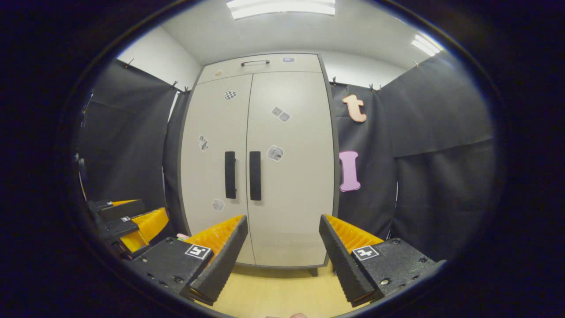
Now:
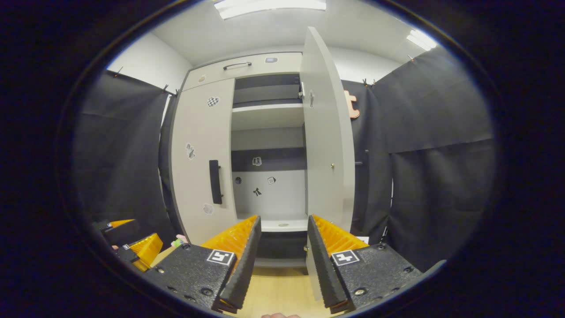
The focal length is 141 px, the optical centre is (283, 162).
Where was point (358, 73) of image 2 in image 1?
[365, 79]
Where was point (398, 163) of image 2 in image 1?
[403, 167]
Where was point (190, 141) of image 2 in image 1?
[203, 133]
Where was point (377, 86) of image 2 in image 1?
[383, 91]
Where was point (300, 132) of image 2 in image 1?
hidden
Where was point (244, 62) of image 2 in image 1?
[262, 60]
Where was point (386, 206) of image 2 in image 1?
[390, 209]
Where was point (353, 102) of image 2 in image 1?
[360, 106]
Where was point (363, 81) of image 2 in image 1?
[370, 86]
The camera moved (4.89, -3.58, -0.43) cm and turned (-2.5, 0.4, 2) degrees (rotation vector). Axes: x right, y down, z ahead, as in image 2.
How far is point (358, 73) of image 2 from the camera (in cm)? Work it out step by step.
Match in image 1: (365, 79)
Lens distortion: too large to triangulate
Depth ≈ 94.5 cm
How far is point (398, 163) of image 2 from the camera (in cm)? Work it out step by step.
Match in image 1: (403, 167)
Lens distortion: too large to triangulate
Depth ≈ 82.3 cm
